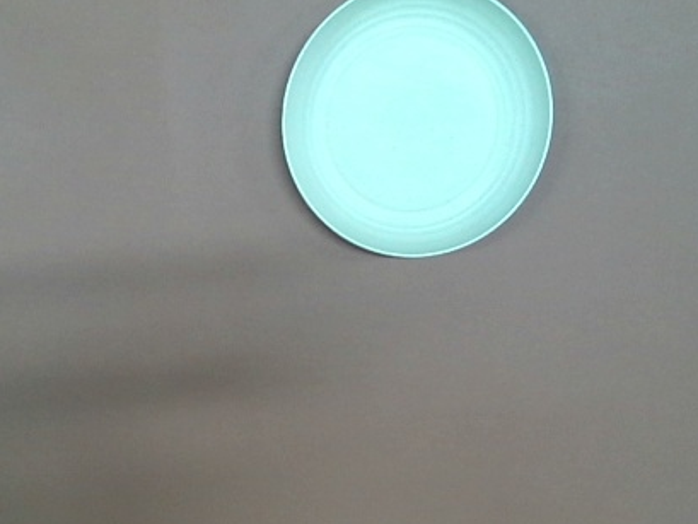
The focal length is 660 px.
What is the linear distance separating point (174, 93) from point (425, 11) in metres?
0.22

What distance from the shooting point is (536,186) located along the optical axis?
602 millimetres

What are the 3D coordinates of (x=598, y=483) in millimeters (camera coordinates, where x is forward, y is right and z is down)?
(652, 245, 220)

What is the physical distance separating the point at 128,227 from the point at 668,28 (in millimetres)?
492

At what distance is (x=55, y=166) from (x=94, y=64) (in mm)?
95

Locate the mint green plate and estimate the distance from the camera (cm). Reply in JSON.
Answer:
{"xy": [417, 116], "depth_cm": 58.3}

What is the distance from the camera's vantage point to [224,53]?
570 mm

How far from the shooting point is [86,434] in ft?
2.03

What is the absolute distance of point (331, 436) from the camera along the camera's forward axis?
631 mm

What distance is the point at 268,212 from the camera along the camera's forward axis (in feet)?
1.95

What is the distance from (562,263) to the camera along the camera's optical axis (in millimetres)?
614

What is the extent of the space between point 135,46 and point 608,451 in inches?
22.64

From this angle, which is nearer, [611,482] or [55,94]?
[55,94]

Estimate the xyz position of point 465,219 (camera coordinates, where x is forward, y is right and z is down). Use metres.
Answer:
(0.593, 0.101, -0.036)

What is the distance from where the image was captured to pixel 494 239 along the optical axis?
0.61 meters

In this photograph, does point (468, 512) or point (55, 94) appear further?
point (468, 512)

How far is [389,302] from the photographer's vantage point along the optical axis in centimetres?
61.3
